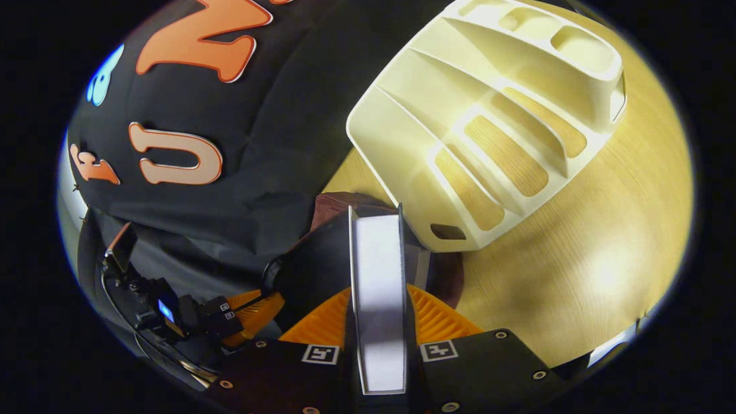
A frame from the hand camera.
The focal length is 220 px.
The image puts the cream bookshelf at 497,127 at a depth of 27 cm.
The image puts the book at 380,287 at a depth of 11 cm.
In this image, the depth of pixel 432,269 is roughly 30 cm.
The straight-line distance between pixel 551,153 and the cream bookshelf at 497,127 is 11 cm.
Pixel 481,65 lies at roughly 23 cm from the camera.
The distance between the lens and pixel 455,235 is 28 cm.
